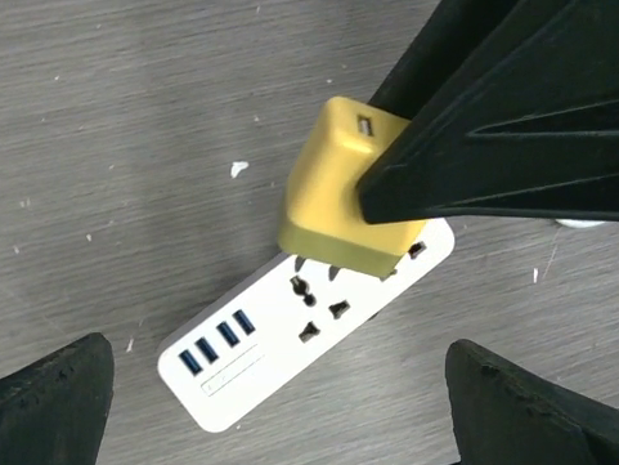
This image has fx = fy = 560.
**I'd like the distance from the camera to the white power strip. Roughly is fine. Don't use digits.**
twenty-six centimetres

